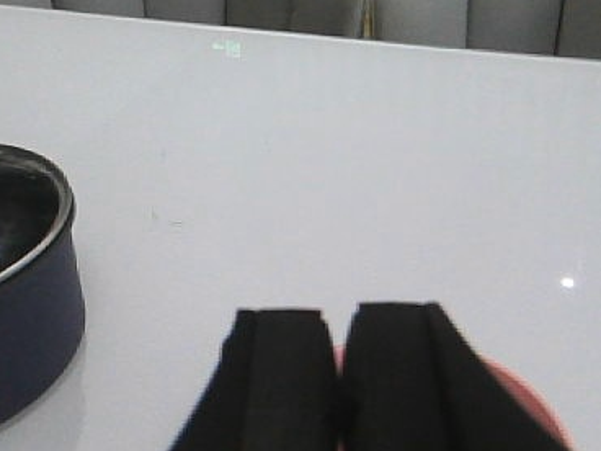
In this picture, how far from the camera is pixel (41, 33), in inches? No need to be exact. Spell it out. Thirty-six inches
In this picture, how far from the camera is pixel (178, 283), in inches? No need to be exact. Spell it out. Twenty inches
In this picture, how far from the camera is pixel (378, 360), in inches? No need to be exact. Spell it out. Four inches
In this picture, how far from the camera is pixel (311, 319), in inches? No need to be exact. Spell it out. Four inches
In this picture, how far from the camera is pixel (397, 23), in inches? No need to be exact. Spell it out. Thirty-nine inches
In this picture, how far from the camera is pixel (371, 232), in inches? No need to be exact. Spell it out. Twenty-two inches
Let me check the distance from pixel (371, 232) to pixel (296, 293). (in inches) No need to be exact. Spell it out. Three inches
